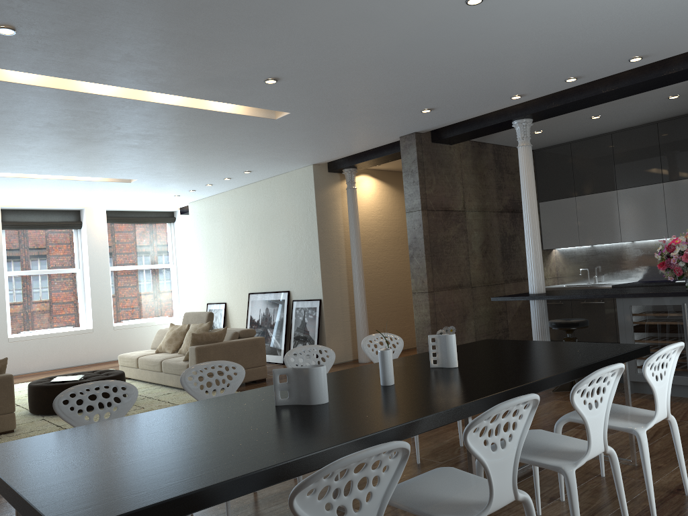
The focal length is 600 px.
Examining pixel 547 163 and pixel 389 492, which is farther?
pixel 547 163

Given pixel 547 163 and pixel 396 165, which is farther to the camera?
pixel 396 165

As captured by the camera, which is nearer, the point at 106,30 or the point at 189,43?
the point at 106,30

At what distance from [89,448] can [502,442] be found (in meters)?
1.80

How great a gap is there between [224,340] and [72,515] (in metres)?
6.35

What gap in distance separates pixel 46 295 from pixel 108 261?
1.27 m

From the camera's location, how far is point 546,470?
3.68 meters

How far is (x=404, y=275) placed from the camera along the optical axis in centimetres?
998

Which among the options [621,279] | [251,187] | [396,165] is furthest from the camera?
[251,187]

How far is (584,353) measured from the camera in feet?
11.5

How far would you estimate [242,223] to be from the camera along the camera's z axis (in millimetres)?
10402

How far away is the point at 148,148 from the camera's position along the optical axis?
712cm

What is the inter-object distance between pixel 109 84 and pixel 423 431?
3.97 m

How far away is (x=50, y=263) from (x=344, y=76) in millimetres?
8591

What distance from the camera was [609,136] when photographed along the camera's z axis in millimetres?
8213

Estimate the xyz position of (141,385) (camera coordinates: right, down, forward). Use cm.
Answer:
(-277, 175, 814)

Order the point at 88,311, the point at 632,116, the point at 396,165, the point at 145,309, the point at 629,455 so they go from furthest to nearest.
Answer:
the point at 145,309 > the point at 88,311 > the point at 396,165 > the point at 632,116 > the point at 629,455

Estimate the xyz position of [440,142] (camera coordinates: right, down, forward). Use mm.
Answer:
(1225, -1464, 7572)

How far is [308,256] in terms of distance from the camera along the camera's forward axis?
9031 millimetres

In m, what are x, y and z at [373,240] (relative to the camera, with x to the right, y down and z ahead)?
(0.48, -0.28, 9.58)

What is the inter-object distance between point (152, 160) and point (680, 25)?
237 inches

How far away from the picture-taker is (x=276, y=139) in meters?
7.15

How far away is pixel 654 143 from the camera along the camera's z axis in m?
7.79
